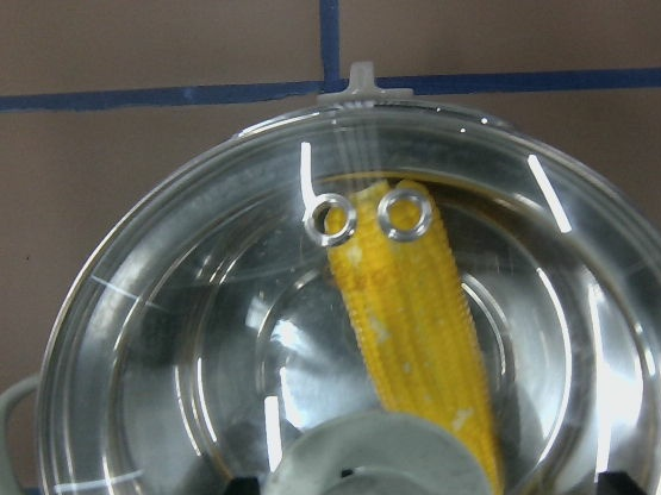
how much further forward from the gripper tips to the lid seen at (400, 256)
It's 3 in.
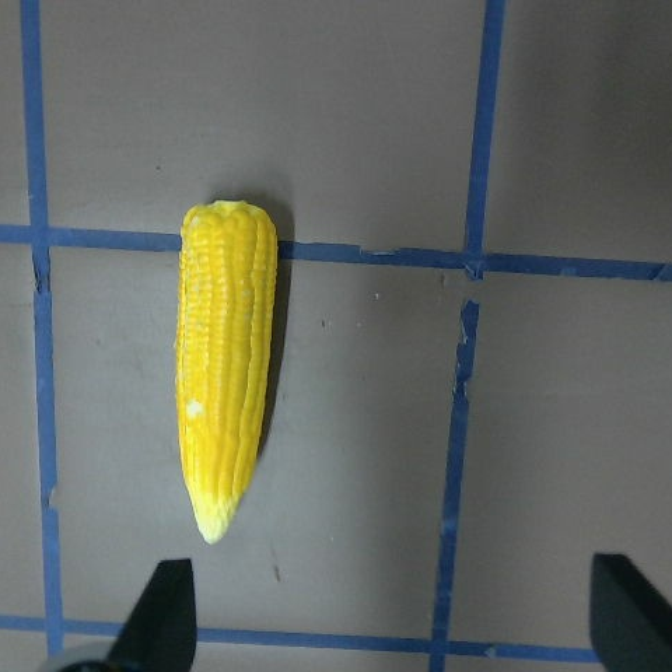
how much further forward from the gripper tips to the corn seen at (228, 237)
It's 6 in.
